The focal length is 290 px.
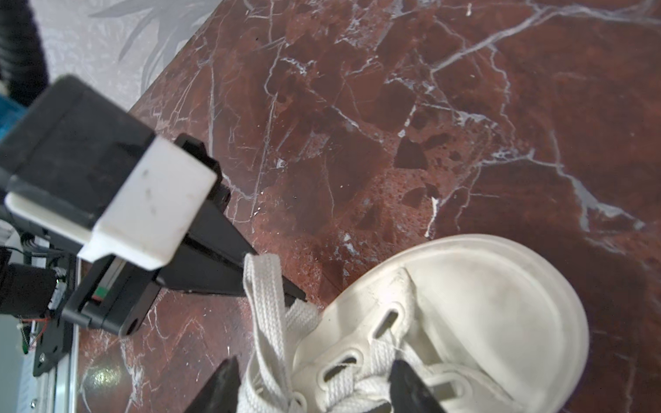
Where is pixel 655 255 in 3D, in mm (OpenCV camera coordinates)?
(155, 22, 153)

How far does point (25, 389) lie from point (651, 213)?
0.650m

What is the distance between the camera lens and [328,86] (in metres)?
0.299

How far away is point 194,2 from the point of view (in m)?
0.526

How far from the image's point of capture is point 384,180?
0.766 ft

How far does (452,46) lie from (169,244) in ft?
0.835

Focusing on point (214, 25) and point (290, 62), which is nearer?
point (290, 62)

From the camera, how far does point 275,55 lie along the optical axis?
1.186 ft

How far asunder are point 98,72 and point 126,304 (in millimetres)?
592

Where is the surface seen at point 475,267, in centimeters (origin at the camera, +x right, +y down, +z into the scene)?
(6.6, 2.6, 14.1)

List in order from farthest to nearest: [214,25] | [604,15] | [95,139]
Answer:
1. [214,25]
2. [604,15]
3. [95,139]

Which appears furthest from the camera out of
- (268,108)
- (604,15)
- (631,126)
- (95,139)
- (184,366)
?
(268,108)

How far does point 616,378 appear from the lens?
0.476ft

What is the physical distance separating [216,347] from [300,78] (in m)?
0.267

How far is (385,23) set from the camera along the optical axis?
0.952 ft

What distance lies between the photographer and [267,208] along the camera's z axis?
0.282 meters

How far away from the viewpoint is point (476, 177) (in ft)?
0.666

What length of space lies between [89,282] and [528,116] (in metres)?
0.265

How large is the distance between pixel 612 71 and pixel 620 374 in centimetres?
15.8

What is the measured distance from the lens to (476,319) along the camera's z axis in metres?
0.133

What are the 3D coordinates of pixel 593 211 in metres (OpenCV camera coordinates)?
(0.141, 0.002, 0.170)

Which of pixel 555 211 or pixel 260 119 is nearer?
pixel 555 211

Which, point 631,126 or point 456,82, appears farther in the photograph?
point 456,82
